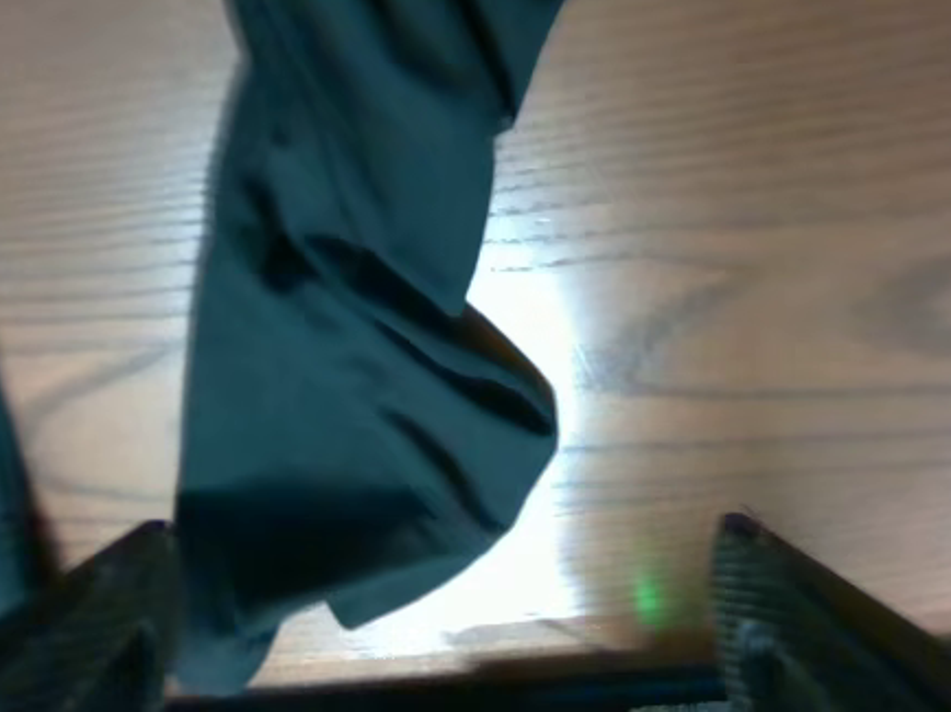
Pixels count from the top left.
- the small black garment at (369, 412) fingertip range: 15 cm
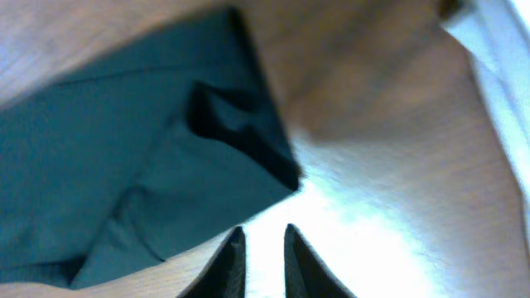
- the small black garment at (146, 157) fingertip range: 9 cm
